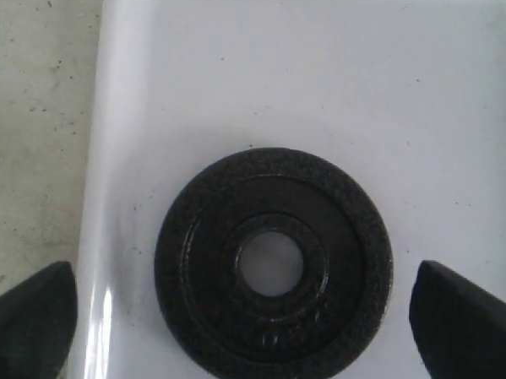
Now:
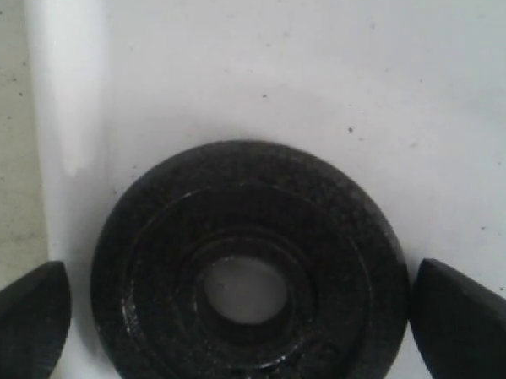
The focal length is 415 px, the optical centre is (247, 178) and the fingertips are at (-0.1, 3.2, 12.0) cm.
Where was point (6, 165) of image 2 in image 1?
[51, 185]
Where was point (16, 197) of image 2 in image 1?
[54, 211]
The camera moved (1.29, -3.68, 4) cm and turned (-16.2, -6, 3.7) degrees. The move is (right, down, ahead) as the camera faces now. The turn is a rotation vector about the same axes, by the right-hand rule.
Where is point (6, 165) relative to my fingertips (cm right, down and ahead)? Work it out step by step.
Match in image 1: (51, 185)
Lens distortion: small
Without the rotation = (51, 185) rotated by (16.2, 6, -3.7) degrees = (94, 79)
Parallax in x = 94 − 6 = 88 px
Pixels from centre = 94 − 247 = -153 px
Depth = (focal length × move right − pixels from centre × move ahead) / parallax = (415 × 1.29 − (-153) × 4) / 88 = (535.35 − (-612)) / 88 = 1147.35 / 88 = 13.0 cm
Right of the camera = (x − centre x) × depth / focal length = (6 − 247) × 13.0 / 415 = -7.5 cm
Down from the camera = (y − centre y) × depth / focal length = (165 − 178) × 13.0 / 415 = -0.4 cm
Offset = (right, down, depth) − fingertips = (-7.5, -0.4, 13.0) − (-0.1, 3.2, 12.0) = (-7.4, -3.6, 1.0) cm
Would closing now pinch that exact spot? no
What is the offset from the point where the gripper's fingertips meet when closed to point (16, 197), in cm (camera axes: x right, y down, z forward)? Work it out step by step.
Match in image 1: (54, 211)
Lens distortion: small
Without the rotation = (54, 211) rotated by (16.2, 6, -3.7) degrees = (101, 104)
Parallax in y = 104 − 197 = -93 px
Pixels from centre = 104 − 178 = -74 px
Depth = (focal length × move down − pixels from centre × move ahead) / parallax = (415 × (-3.68) − (-74) × 4) / (-93) = (-1527.2 − (-296)) / (-93) = -1231.2 / (-93) = 13.2 cm
Right of the camera = (x − centre x) × depth / focal length = (16 − 247) × 13.2 / 415 = -7.3 cm
Down from the camera = (y − centre y) × depth / focal length = (197 − 178) × 13.2 / 415 = 0.6 cm
Offset = (right, down, depth) − fingertips = (-7.3, 0.6, 13.2) − (-0.1, 3.2, 12.0) = (-7.2, -2.6, 1.2) cm
Would closing now pinch that exact spot? no
